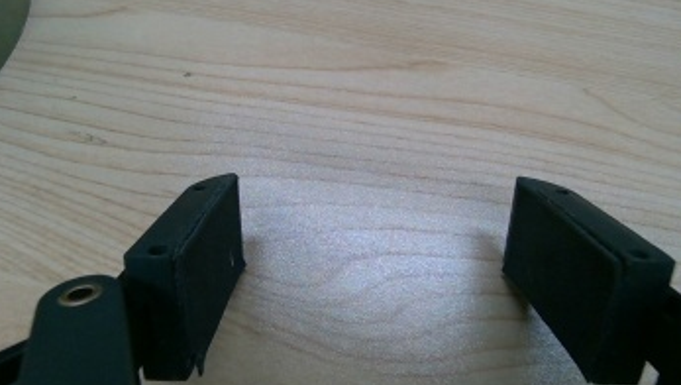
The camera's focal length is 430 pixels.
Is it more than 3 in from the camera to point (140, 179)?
Yes.

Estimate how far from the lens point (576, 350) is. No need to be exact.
7 cm.

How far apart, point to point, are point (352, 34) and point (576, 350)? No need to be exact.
12 cm.

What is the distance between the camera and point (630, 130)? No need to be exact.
13 cm.

